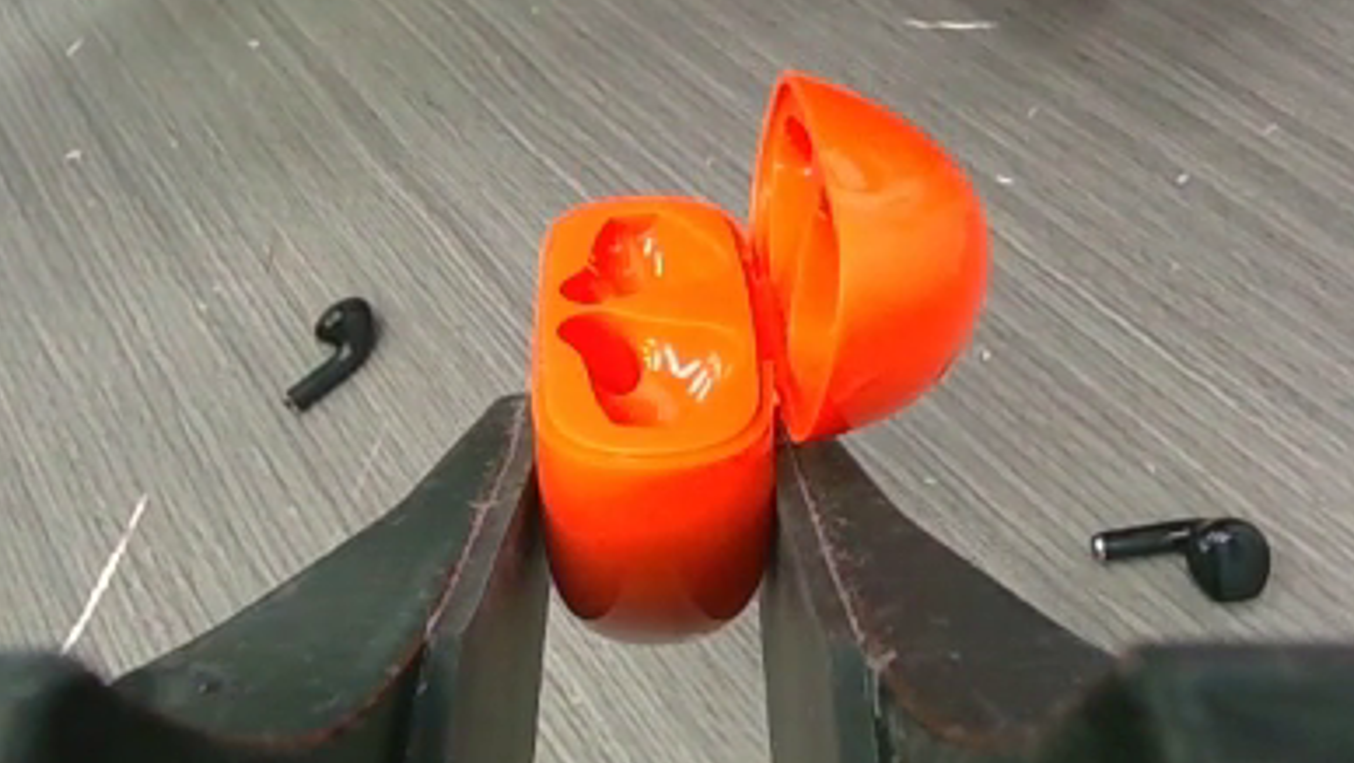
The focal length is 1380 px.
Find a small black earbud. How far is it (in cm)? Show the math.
Location: (1226, 551)
Edges: (1134, 528), (1267, 572)
Apparent span = sqrt((1267 - 1134)**2 + (572 - 528)**2) = 140 px
True span ~ 2.6 cm
Distance = focal length * true span / apparent span = 1380 * 2.6 / 140 = 25.6 cm
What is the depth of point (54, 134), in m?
0.432
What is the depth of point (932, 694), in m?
0.072
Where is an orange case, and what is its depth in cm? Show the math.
Location: (697, 337)
Edges: (546, 537), (900, 120)
Apparent span = sqrt((900 - 546)**2 + (537 - 120)**2) = 547 px
True span ~ 4.8 cm
Distance = focal length * true span / apparent span = 1380 * 4.8 / 547 = 12.1 cm
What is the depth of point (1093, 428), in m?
0.294
